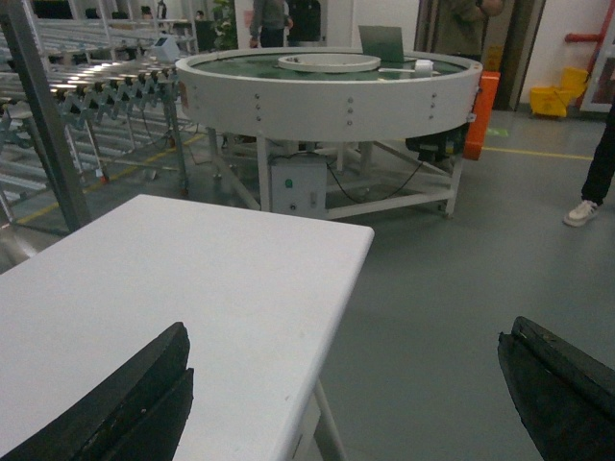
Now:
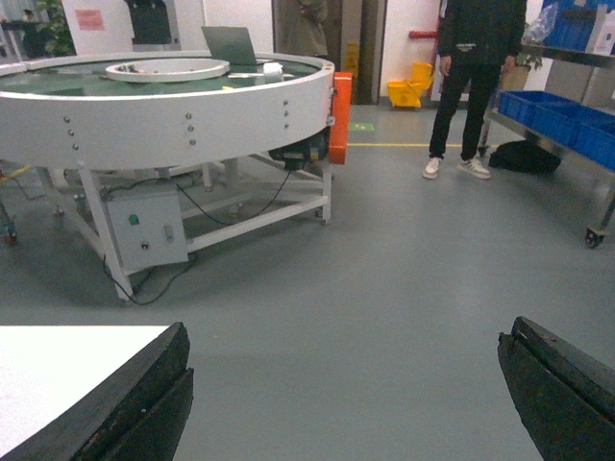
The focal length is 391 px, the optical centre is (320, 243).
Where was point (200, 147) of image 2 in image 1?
[355, 127]
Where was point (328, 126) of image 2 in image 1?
[467, 122]
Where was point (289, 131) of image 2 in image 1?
[433, 121]
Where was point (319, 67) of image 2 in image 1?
[465, 67]
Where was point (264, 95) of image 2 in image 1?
[416, 87]
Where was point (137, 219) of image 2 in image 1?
[292, 183]
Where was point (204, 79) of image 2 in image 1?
[358, 71]
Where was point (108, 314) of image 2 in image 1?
hidden
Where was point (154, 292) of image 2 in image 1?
hidden
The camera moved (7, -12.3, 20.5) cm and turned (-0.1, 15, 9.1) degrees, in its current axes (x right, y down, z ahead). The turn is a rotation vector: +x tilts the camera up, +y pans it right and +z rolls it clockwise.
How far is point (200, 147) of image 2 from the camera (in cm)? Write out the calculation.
Same point in image 1: (355, 127)
Lens distortion: small
Without the rotation = (355, 127) rotated by (0.1, -15, -9.1) degrees = (233, 128)
Shift in x = 233 - 200 = 33 px
Pixels from centre = 233 - 320 = -87 px
Depth = (focal length * move right - pixels from centre * move ahead) / shift = (391 * 7 - (-87) * 20.5) / 33 = (2737 - (-1783.5)) / 33 = 4520.5 / 33 = 137.0 cm
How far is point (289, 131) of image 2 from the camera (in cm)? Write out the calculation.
Same point in image 1: (433, 121)
Lens distortion: small
Without the rotation = (433, 121) rotated by (0.1, -15, -9.1) degrees = (308, 116)
Shift in x = 308 - 289 = 19 px
Pixels from centre = 308 - 320 = -12 px
Depth = (focal length * move right - pixels from centre * move ahead) / shift = (391 * 7 - (-12) * 20.5) / 19 = (2737 - (-246)) / 19 = 2983 / 19 = 157.0 cm
